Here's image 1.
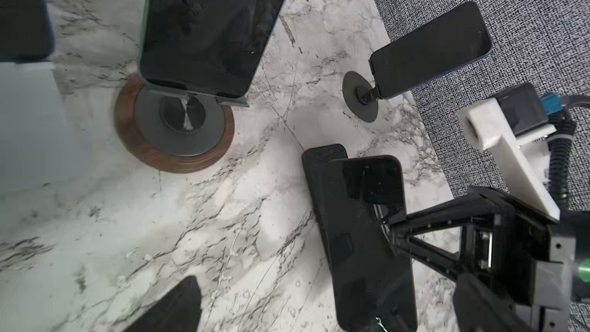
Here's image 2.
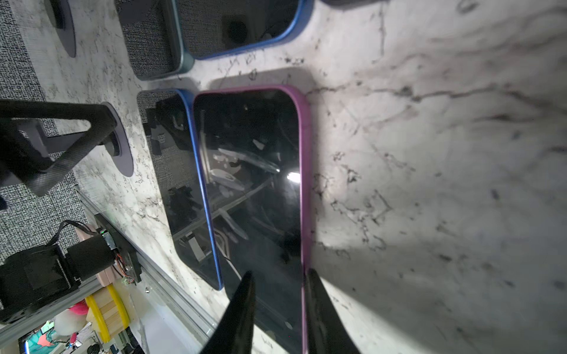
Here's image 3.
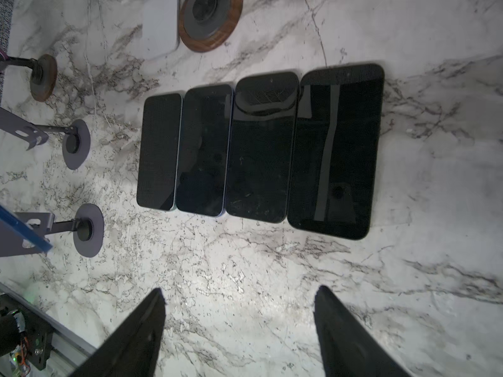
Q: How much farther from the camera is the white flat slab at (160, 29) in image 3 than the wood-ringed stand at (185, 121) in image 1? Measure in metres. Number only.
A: 0.078
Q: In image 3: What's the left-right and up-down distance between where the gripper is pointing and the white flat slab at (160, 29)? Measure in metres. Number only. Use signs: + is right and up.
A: [-0.104, 0.133]
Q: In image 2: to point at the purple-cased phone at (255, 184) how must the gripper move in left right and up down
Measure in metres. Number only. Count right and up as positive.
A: [-0.009, 0.038]
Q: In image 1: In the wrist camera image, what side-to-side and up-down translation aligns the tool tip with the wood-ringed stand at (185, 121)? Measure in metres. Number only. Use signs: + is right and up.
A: [-0.120, 0.002]
